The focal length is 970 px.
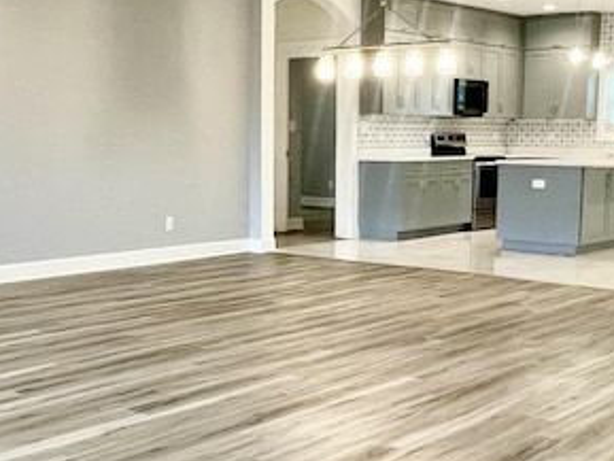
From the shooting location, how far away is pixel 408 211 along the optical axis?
427 inches

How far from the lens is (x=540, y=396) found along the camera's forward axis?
4.47m

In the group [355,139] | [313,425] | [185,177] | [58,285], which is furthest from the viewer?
[355,139]

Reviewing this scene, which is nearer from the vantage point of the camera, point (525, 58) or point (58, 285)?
point (58, 285)

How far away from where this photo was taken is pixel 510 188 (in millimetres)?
10100

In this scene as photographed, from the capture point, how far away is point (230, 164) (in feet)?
31.5

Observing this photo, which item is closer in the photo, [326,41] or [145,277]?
[145,277]

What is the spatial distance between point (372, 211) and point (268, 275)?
290 cm

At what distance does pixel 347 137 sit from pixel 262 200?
5.21ft

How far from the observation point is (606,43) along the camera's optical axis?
1286 centimetres

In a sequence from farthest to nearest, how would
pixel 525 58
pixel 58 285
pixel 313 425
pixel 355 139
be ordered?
pixel 525 58
pixel 355 139
pixel 58 285
pixel 313 425

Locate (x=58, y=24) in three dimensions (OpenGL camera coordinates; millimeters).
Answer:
(-2027, 1673, -7968)

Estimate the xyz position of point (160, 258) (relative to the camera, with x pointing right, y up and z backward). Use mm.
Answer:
(-1357, -259, -8949)

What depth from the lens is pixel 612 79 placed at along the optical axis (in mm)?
12963

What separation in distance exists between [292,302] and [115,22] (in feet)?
10.3

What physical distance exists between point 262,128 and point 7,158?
281cm

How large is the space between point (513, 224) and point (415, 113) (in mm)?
1997

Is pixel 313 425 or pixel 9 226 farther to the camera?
pixel 9 226

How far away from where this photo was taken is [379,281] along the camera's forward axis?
788 centimetres

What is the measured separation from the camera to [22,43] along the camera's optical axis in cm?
772

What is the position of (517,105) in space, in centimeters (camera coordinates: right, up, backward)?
(282, 167, -1322)

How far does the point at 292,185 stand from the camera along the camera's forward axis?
12422 millimetres

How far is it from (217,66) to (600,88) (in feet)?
19.5
